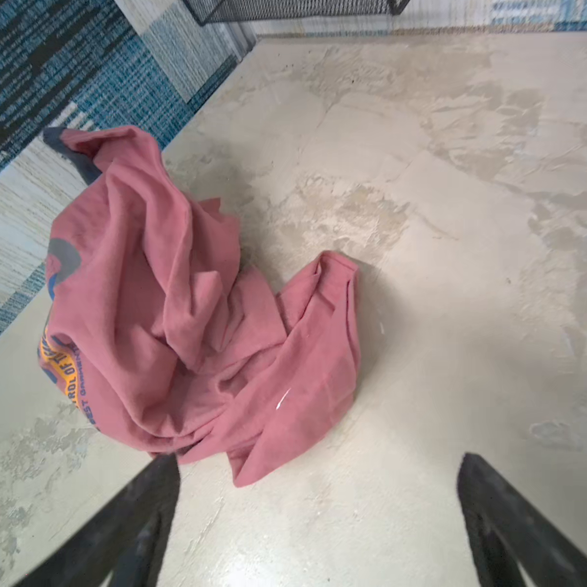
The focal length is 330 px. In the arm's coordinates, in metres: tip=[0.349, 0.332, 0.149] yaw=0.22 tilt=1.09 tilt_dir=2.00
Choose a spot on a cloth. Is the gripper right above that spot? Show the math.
Cloth: at (200, 365)
Spot straight below the gripper: (394, 500)
Offset right in the picture ~ -0.140 m
Offset up in the picture ~ 0.089 m
Picture right, in the arm's axes = (cos(yaw), sin(yaw)) = (cos(0.22), sin(0.22)) = (0.976, 0.218)
Picture up, in the arm's axes = (-sin(yaw), cos(yaw)) = (-0.218, 0.976)
Move = offset right * picture right + offset up * picture up = -0.140 * (0.976, 0.218) + 0.089 * (-0.218, 0.976) = (-0.156, 0.056) m
Target = tip + move = (0.349, 0.332) + (-0.156, 0.056) = (0.193, 0.388) m
Distance to move = sqrt((-0.156)**2 + 0.056**2) = 0.166 m
Lined up (within 0.02 m)? 0.166 >= 0.02, so no
